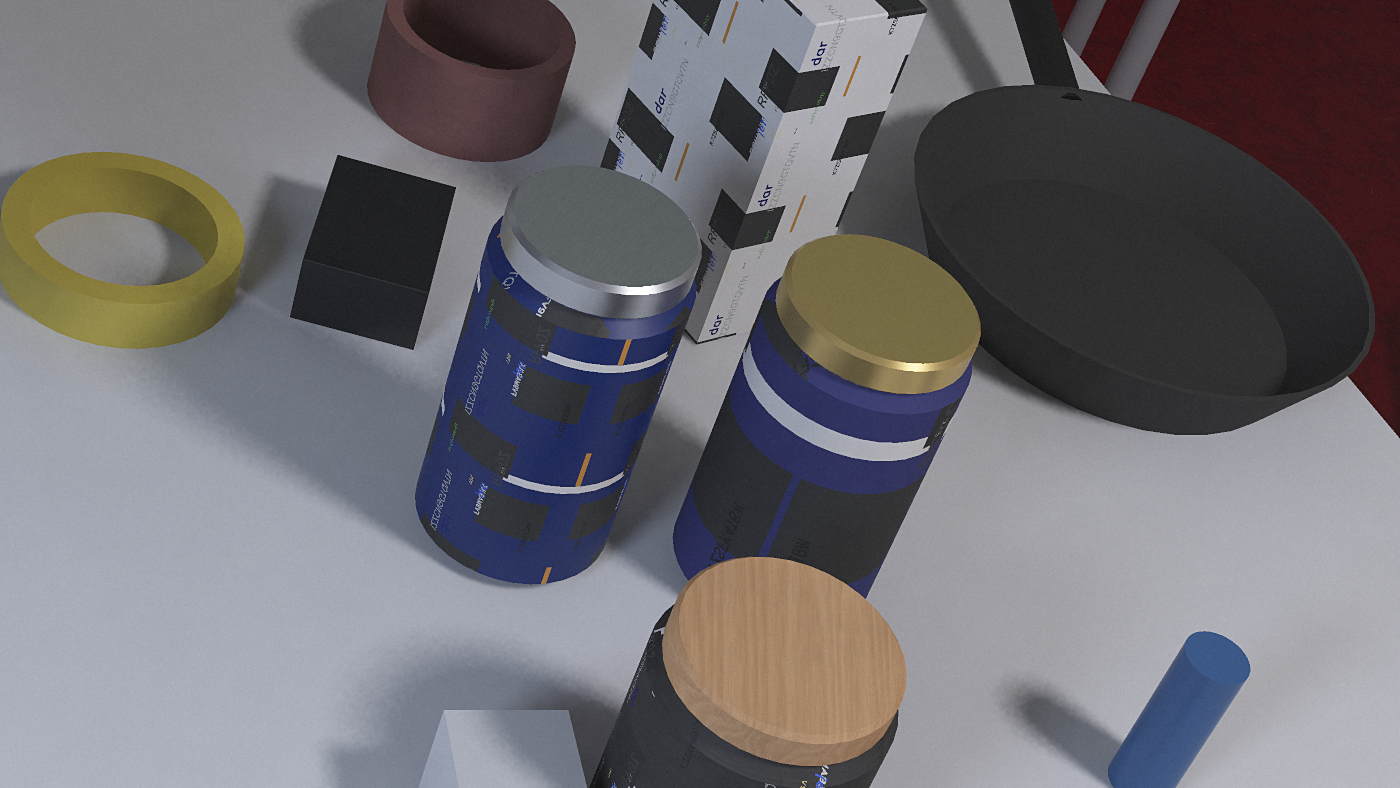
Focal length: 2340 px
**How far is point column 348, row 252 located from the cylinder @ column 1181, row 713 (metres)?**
The cylinder @ column 1181, row 713 lies at a distance from point column 348, row 252 of about 0.386m.

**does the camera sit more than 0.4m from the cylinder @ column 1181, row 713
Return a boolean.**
True

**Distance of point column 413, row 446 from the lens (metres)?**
From the lens, point column 413, row 446 is about 0.948m away.

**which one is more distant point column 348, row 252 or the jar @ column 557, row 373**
As for point column 348, row 252 and the jar @ column 557, row 373, the farther away is point column 348, row 252.

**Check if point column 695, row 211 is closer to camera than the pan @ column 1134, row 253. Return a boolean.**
True

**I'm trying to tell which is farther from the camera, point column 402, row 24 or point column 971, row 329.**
Looking at point column 402, row 24 and point column 971, row 329, the one further back is point column 402, row 24.

